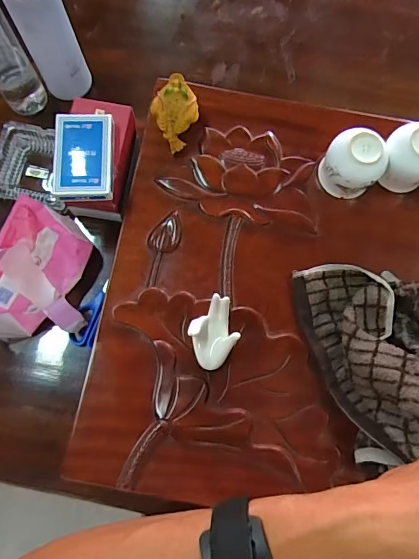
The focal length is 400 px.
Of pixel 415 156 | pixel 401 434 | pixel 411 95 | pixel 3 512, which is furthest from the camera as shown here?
pixel 3 512

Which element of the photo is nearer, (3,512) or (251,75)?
(251,75)

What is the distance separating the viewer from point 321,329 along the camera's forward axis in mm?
466

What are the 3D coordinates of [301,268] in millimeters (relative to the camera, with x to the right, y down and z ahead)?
(111, -13, 490)

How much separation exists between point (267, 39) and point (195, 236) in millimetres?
366

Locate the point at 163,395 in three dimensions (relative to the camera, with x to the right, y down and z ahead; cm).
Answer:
(-5.1, 12.8, 44.8)

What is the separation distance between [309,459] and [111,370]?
0.24 metres

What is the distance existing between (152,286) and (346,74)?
455 mm

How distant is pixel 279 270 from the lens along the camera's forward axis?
0.49 meters

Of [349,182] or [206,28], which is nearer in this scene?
[349,182]

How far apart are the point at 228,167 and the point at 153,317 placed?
8.29 inches

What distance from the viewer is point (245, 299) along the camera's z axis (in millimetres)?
477

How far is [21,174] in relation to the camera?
0.58m

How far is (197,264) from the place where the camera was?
48.8 centimetres

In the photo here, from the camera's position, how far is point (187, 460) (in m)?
0.43

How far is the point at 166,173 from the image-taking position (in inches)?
20.30

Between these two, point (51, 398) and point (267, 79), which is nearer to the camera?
point (51, 398)

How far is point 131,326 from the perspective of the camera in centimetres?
46.7

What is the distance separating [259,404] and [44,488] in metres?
0.28

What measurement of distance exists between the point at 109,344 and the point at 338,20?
60.3 centimetres

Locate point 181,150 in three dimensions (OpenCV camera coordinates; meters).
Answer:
(-0.035, -0.163, 0.510)

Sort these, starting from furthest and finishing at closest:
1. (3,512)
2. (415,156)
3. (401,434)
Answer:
(3,512)
(415,156)
(401,434)

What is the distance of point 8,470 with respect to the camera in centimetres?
48.5
